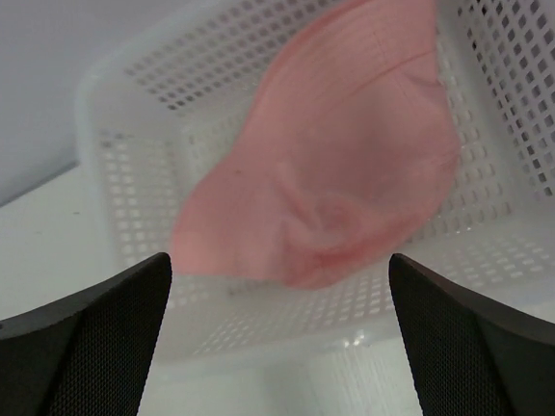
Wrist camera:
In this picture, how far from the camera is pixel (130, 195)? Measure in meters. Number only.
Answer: 0.342
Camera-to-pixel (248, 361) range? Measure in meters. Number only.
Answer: 0.268
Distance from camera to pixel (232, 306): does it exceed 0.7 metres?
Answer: No
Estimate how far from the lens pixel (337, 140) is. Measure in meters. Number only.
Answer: 0.318
